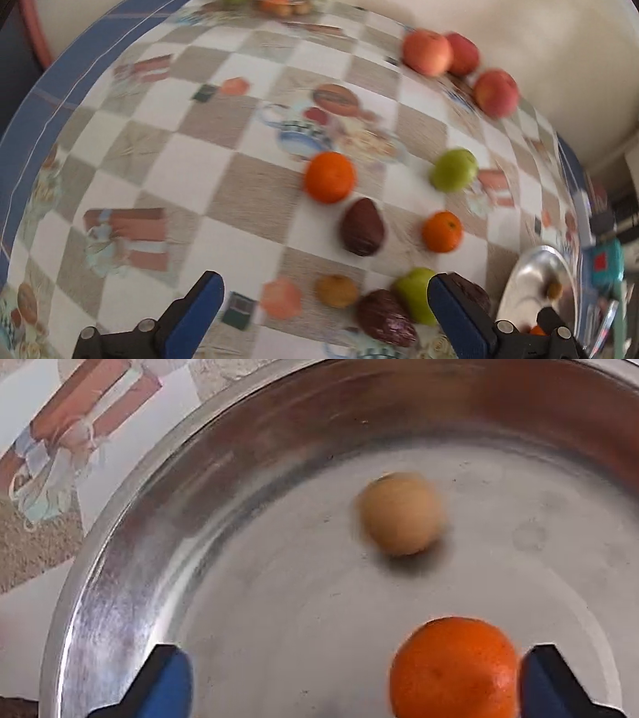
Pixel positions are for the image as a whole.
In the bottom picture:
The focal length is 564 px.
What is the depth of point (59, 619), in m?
0.16
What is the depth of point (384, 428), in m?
0.19
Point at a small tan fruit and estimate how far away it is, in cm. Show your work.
Location: (400, 514)
Opposite edges: (391, 472), (412, 556)
Size in the image = sqrt((412 - 391)^2 + (556 - 472)^2) = 87 px
True size: about 2.7 cm
Depth = focal length * true size / size in the image = 564 * 2.7 / 87 = 17.5 cm
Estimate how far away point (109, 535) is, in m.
0.17
